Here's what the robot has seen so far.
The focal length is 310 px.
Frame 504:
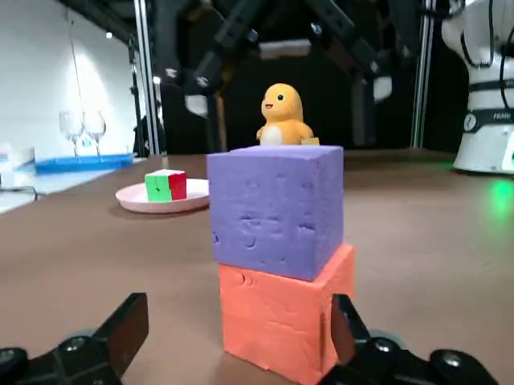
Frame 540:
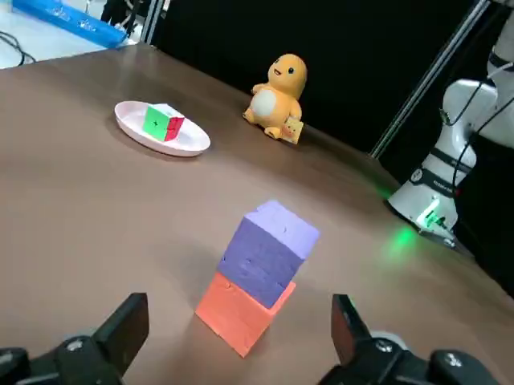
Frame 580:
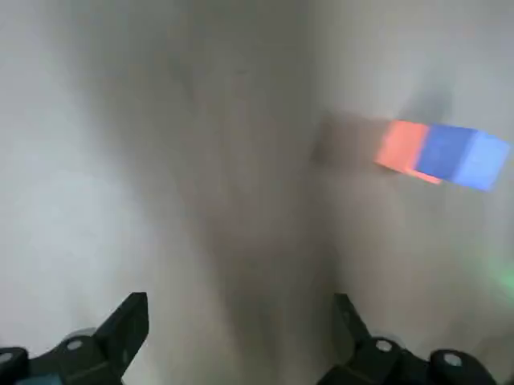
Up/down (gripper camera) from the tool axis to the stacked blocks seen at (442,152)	Up.
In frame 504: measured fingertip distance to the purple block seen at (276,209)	5 cm.
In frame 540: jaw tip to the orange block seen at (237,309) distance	13 cm.
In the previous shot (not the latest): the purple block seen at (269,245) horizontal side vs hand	Right.
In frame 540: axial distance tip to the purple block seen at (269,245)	9 cm.
